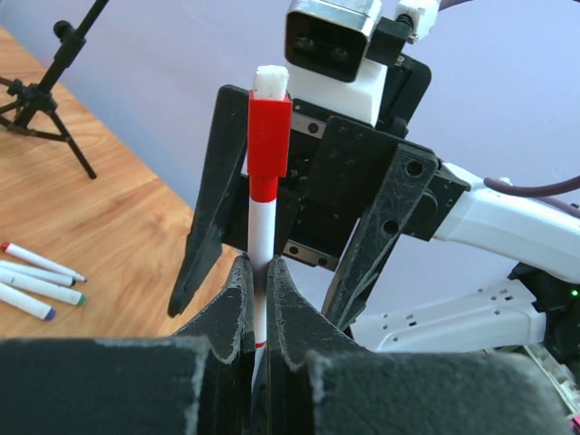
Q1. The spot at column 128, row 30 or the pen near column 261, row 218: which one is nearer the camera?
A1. pen near column 261, row 218

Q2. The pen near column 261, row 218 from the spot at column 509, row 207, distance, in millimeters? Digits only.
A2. 292

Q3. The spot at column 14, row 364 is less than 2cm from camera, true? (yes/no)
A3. no

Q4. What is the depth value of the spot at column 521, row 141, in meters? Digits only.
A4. 0.645

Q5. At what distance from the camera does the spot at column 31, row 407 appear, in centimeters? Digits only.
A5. 3.0

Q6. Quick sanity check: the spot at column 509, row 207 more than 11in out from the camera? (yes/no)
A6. yes

